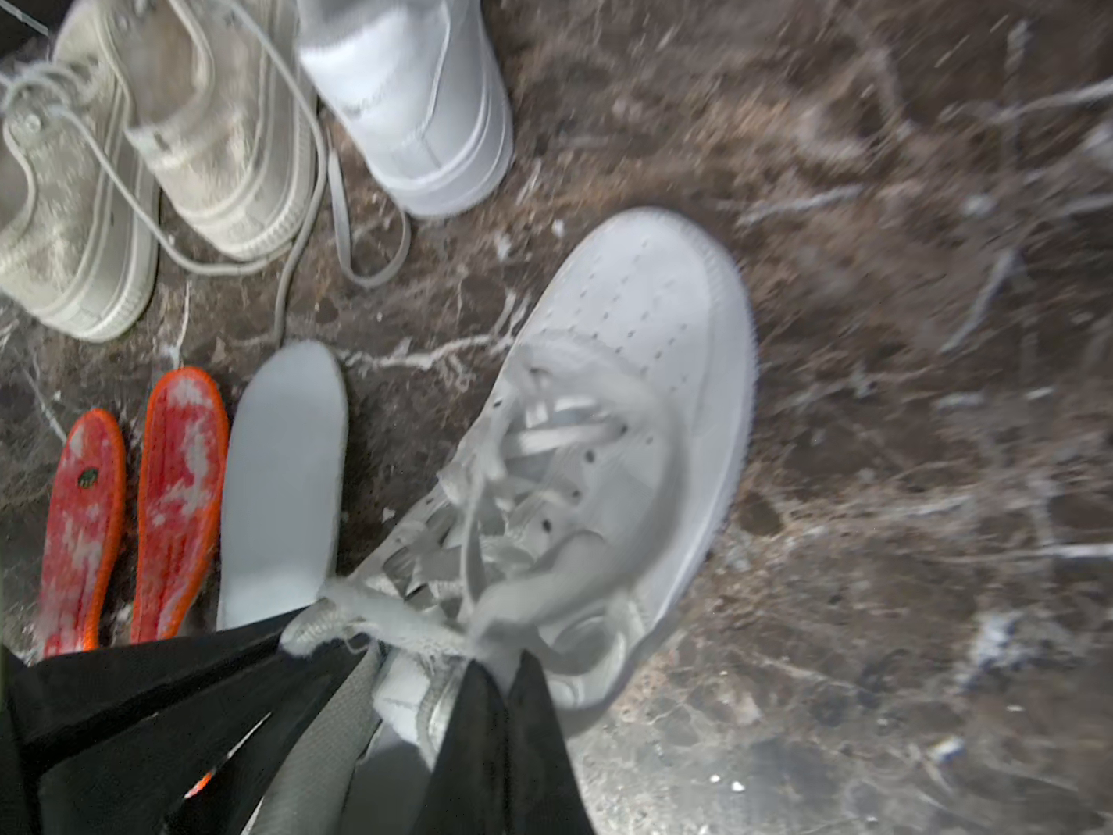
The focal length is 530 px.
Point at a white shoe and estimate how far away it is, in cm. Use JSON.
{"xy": [62, 248], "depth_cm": 32.8}
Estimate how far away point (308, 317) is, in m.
0.319
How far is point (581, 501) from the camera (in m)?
0.159
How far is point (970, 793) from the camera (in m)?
0.176
